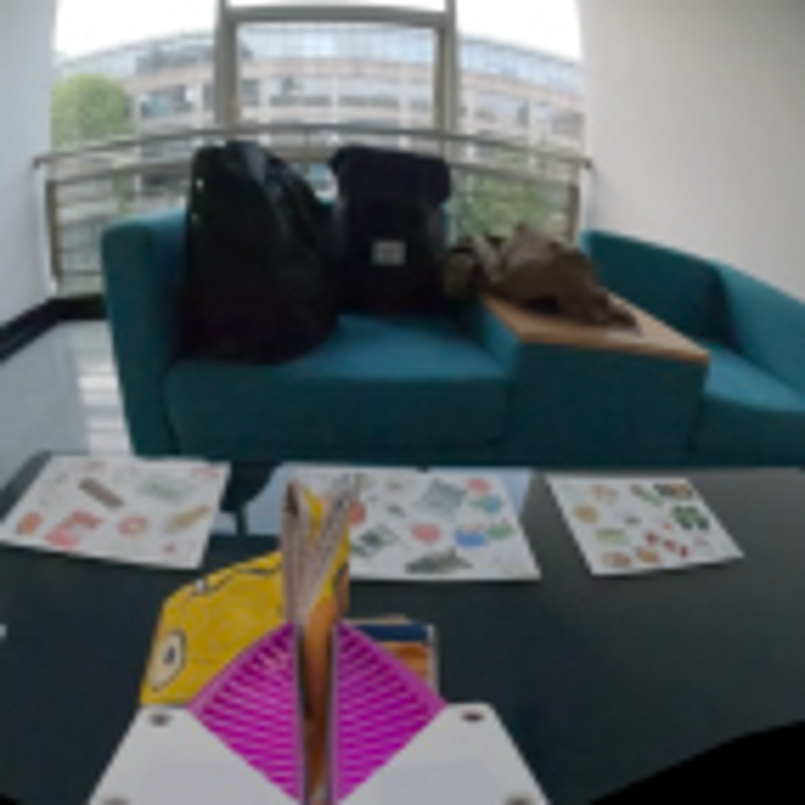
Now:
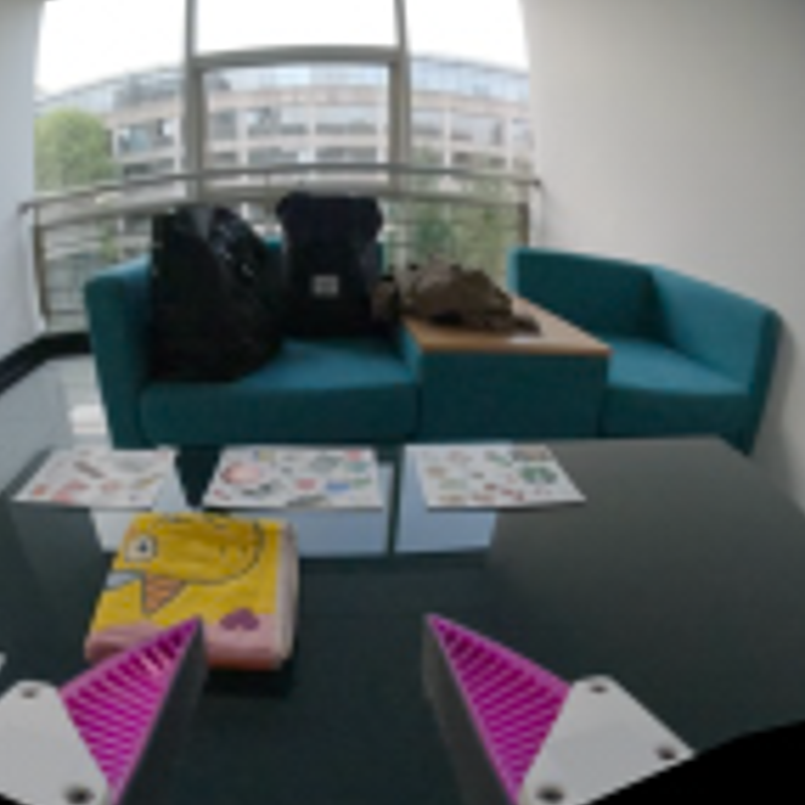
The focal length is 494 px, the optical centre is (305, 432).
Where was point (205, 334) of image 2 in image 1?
[253, 304]
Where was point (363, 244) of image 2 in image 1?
[429, 209]
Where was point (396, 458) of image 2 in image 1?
[532, 492]
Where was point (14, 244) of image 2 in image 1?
[25, 201]
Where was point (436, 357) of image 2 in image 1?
[534, 349]
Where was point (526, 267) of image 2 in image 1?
[599, 251]
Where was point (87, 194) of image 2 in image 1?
[106, 151]
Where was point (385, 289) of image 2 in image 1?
[462, 263]
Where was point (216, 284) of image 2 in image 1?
[271, 240]
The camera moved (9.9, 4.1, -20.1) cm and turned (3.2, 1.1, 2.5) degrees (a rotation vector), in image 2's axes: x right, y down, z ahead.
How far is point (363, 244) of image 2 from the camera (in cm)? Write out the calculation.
Same point in image 1: (429, 209)
Lens distortion: too large to triangulate
Depth by eye: about 132.3 cm
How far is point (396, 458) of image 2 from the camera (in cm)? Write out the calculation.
Same point in image 1: (532, 492)
Lens distortion: too large to triangulate
Depth by eye: about 65.9 cm
